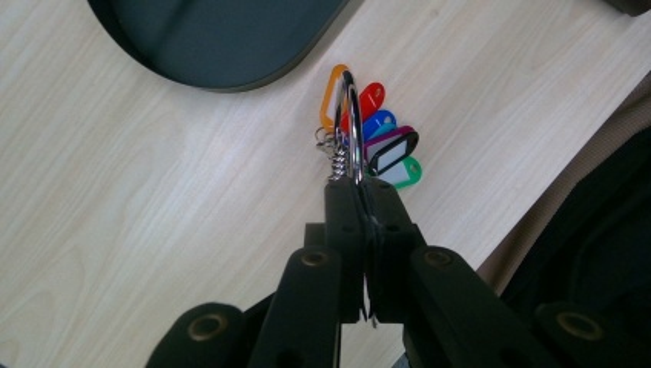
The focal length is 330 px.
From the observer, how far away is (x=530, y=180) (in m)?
0.25

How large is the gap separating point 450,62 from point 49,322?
358 mm

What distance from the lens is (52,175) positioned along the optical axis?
0.777 ft

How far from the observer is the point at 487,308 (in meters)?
0.06

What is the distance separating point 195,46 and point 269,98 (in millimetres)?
60

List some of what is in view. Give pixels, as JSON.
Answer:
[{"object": "small spring link", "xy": [335, 163]}, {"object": "big metal key ring", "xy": [352, 128]}]

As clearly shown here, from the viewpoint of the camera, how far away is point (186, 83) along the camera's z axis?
0.739 ft

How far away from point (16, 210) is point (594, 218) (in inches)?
18.50

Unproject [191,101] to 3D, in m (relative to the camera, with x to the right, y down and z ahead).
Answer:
(-0.094, -0.058, 0.233)

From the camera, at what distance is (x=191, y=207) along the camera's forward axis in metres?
0.24

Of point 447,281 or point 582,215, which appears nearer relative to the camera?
point 447,281

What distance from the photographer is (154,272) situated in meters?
0.25

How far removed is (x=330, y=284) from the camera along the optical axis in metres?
0.06

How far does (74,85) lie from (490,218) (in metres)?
0.32

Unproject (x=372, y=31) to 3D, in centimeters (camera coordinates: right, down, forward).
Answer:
(3.2, -10.6, 23.1)

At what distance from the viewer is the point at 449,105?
24.1cm

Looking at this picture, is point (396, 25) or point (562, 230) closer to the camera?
point (396, 25)

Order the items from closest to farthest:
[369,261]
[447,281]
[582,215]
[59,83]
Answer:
[447,281] < [369,261] < [59,83] < [582,215]
